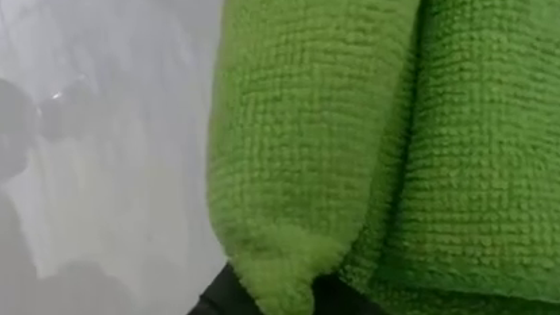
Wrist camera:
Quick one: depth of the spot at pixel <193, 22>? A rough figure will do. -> 0.14 metres
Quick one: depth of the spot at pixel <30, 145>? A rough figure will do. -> 0.15 metres
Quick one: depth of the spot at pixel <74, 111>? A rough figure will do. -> 0.15 metres
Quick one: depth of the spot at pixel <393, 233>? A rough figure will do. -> 0.10 metres
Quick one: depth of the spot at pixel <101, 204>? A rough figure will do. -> 0.14 metres
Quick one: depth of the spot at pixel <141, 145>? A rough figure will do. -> 0.14 metres
